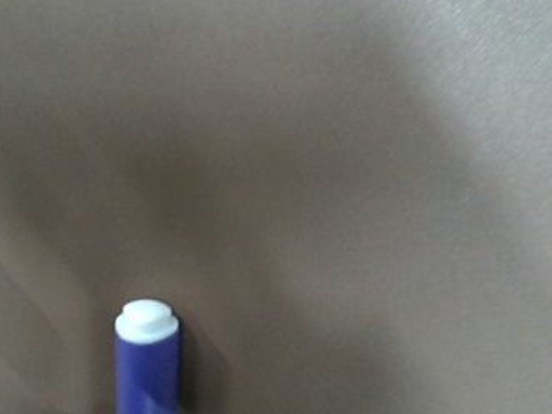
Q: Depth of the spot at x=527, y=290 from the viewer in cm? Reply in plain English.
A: I'd estimate 15.0 centimetres.
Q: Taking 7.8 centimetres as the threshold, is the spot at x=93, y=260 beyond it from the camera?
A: yes
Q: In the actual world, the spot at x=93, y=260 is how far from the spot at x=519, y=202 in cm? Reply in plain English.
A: About 9.7 centimetres.
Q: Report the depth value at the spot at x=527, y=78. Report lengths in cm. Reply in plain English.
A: It's roughly 13.8 centimetres from the lens.
